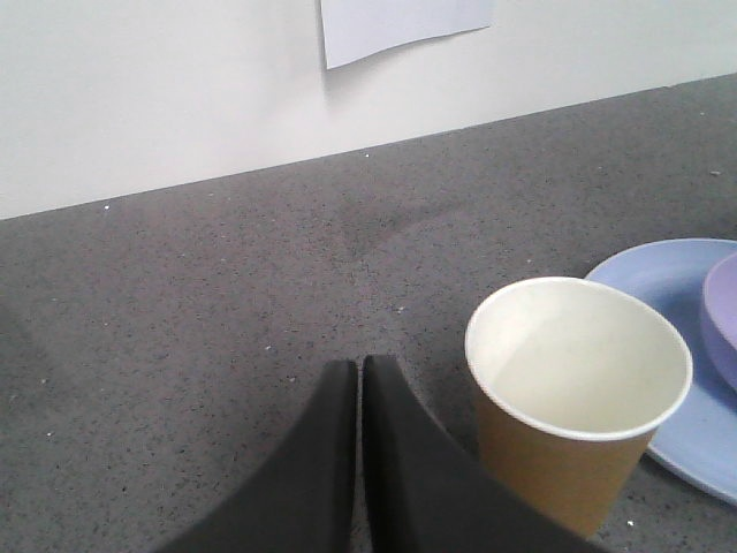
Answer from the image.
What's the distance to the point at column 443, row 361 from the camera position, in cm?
39.3 cm.
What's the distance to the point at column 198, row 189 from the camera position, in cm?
59.8 cm.
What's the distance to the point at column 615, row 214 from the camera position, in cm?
49.8 cm.
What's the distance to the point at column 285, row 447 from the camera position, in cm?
8.2 cm.
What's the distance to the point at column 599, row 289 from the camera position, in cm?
26.8 cm.
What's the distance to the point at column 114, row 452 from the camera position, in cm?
36.0 cm.
